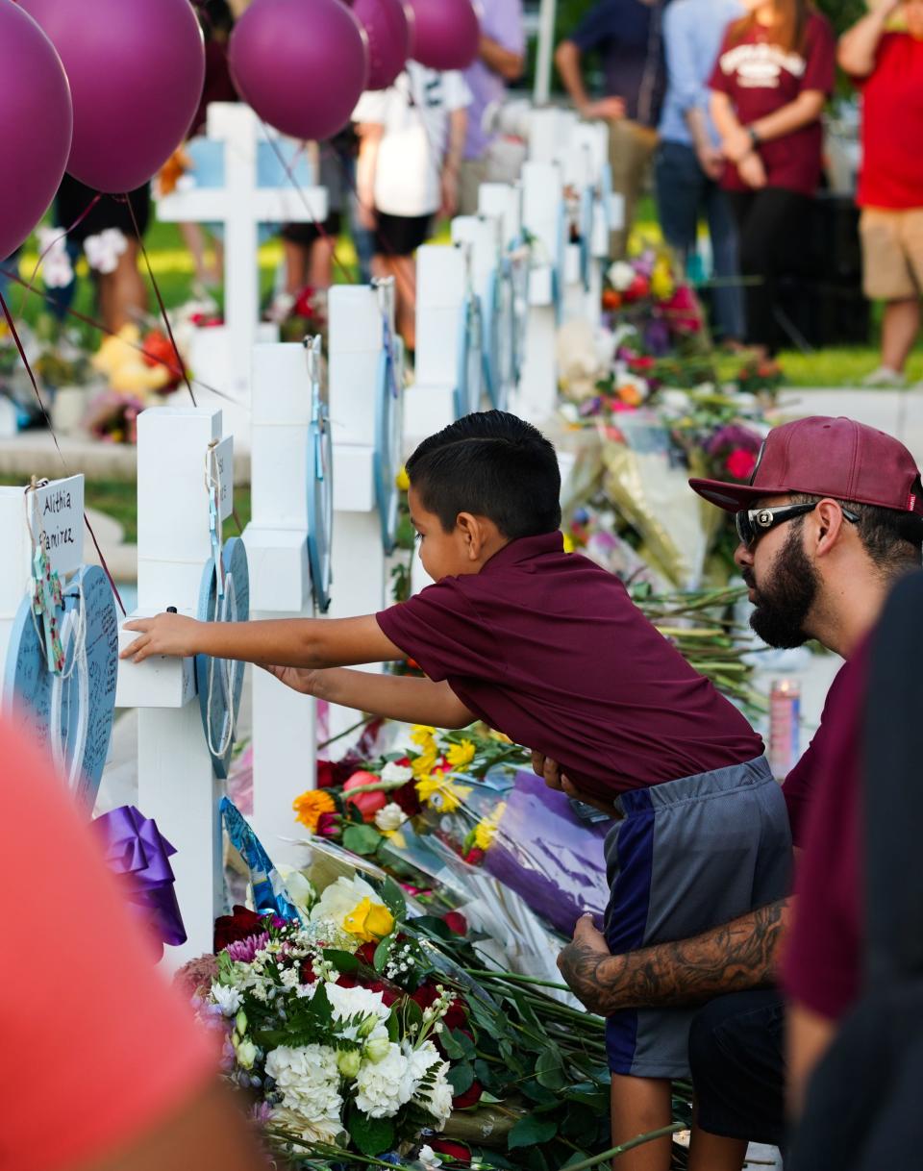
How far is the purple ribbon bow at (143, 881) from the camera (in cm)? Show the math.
Endpoints: (102, 813), (185, 944)
Physical span ~ 18.0 cm
Span in pixels = sqrt((185 - 102)**2 + (944 - 813)**2) = 155 px
Focal length ~ 3480 px
Depth = focal length * physical span / span in pixels = 3480 * 18.0 / 155 = 404.1 cm
